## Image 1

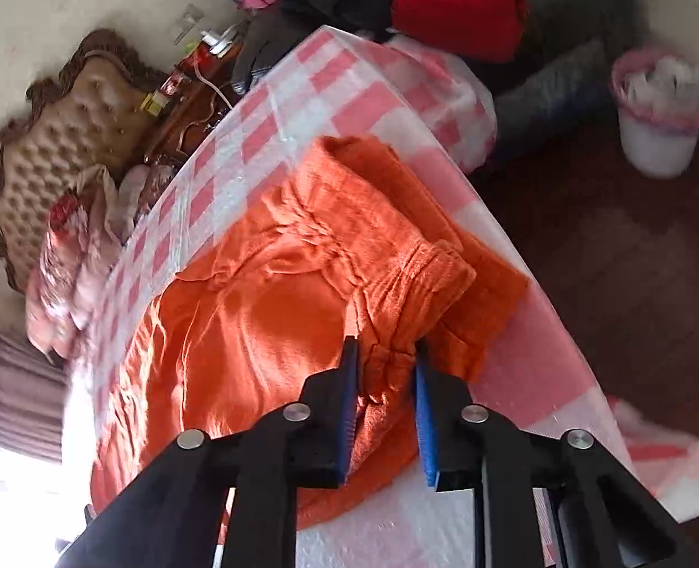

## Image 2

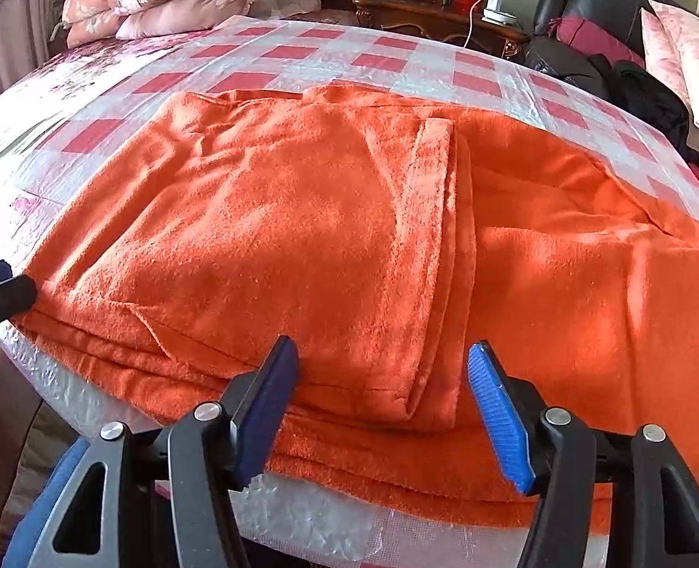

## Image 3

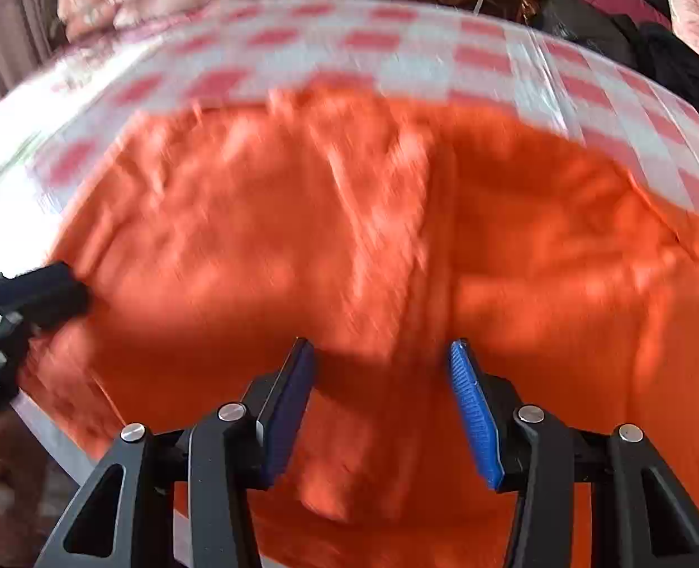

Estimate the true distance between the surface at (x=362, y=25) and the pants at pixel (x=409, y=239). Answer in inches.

12.6 inches

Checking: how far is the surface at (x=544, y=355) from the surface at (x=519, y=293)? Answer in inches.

1.1 inches

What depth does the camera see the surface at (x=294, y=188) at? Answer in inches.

6.1 inches

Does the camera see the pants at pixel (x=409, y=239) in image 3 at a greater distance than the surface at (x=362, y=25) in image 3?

no

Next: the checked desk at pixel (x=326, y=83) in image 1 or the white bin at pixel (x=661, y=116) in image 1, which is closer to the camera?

the checked desk

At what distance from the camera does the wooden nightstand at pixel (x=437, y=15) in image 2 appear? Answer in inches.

31.3 inches

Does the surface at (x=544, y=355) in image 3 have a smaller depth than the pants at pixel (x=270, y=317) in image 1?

yes

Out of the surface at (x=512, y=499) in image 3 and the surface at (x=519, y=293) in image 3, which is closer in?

the surface at (x=512, y=499) in image 3

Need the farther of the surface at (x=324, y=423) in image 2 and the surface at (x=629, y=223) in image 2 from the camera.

the surface at (x=629, y=223) in image 2

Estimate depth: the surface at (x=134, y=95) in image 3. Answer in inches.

10.5 inches

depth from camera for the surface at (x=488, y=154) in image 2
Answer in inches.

7.7 inches

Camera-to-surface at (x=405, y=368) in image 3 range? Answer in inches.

4.5 inches

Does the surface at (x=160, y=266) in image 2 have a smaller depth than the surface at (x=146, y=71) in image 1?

yes

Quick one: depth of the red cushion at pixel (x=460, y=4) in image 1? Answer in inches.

14.3 inches

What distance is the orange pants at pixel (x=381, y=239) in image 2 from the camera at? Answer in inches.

5.7 inches

